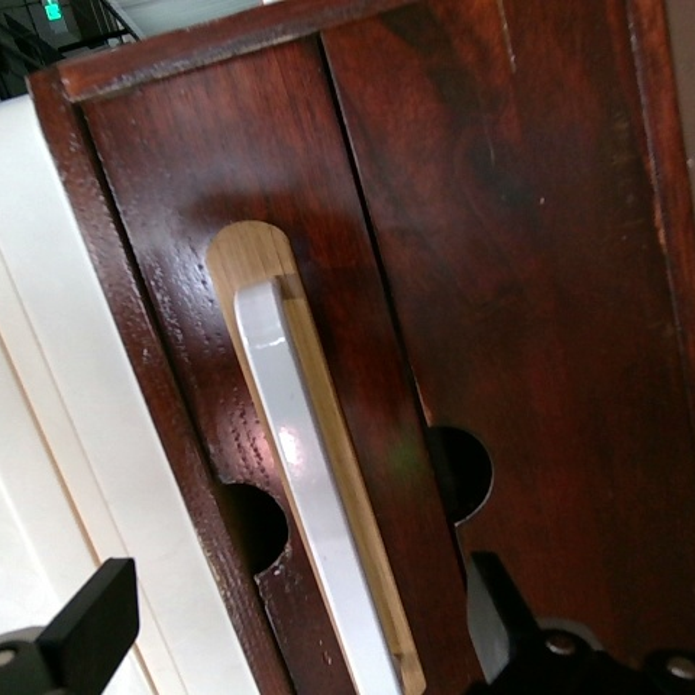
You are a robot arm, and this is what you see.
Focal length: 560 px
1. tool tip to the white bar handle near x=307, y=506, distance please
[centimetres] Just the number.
1.8
